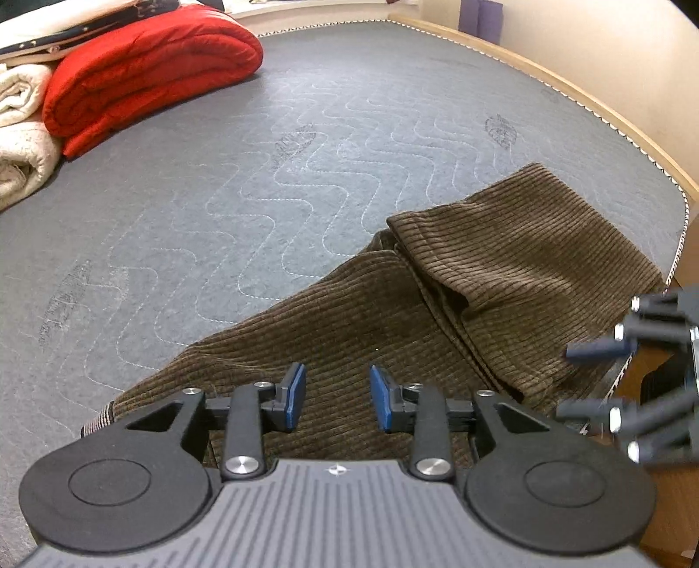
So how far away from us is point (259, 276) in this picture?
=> 334 mm.
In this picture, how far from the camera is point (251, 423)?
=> 78 mm.
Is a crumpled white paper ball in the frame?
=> No.
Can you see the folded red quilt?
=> Yes.
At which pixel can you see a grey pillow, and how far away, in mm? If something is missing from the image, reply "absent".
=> absent
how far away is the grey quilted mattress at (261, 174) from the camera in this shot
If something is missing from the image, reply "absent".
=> 438 mm.
